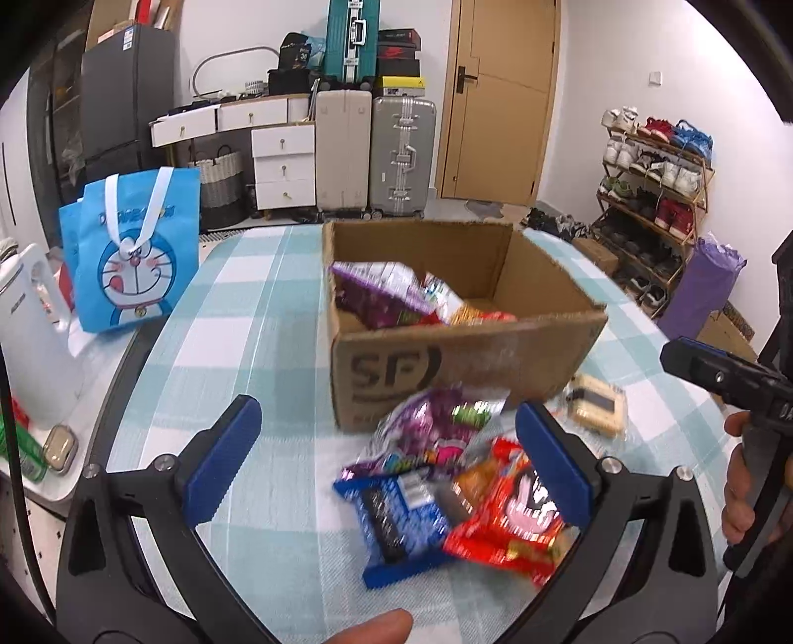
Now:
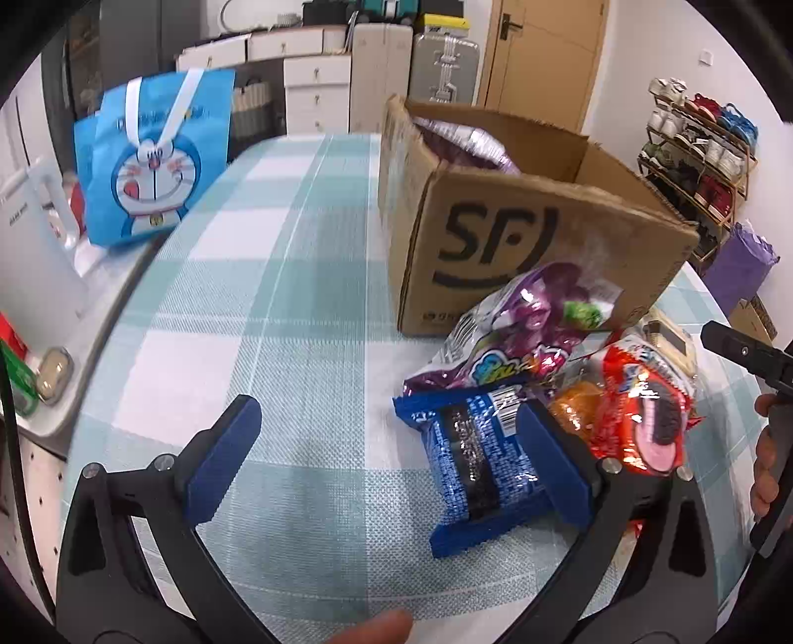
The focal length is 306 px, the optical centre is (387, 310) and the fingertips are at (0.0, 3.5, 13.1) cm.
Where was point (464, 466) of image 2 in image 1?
[379, 528]
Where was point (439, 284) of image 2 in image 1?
[358, 401]
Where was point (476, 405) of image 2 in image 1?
[387, 487]
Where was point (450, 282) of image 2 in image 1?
[366, 399]
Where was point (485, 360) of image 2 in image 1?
[390, 458]
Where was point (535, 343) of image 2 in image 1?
[426, 444]
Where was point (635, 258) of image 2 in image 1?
[531, 356]
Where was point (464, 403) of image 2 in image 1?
[379, 486]
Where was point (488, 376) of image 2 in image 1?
[394, 468]
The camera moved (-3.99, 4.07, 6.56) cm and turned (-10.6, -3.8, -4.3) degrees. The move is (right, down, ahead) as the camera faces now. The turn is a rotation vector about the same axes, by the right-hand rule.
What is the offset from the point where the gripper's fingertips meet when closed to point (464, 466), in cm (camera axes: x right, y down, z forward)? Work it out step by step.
Match in image 1: (379, 528)
Lens distortion: too large to triangulate
Depth ≈ 12.9 cm
Right of the camera ≈ 3.7 cm
Down from the camera ≈ 7.5 cm
From the fingertips = (right, down, depth) - fingertips = (3.7, 7.5, 12.9) - (0.0, 3.5, 13.1) = (3.7, 4.0, -0.2) cm
Between the fingers? no
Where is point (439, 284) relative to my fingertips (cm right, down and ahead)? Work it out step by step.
Match in image 1: (358, 401)
Lens distortion: small
Corrected for the turn = (358, 401) rotated by (10.6, 3.8, 4.3) degrees = (375, 340)
Parallax in x = 375 - 439 = -64 px
Pixels from centre = 375 - 387 = -12 px
Depth = (focal length · move right - pixels from centre · move ahead) / parallax = (306 · (-3.99) - (-12) · 6.56) / (-64) = (-1220.94 - (-78.72)) / (-64) = -1142.22 / (-64) = 17.8 cm
Right of the camera = (x - centre x) · depth / focal length = (439 - 387) · 17.8 / 306 = 3.0 cm
Down from the camera = (y - centre y) · depth / focal length = (284 - 310) · 17.8 / 306 = -1.5 cm
From the fingertips = (right, down, depth) - fingertips = (3.0, -1.5, 17.8) - (0.0, 3.5, 13.1) = (3.0, -5.0, 4.7) cm
Between the fingers? no
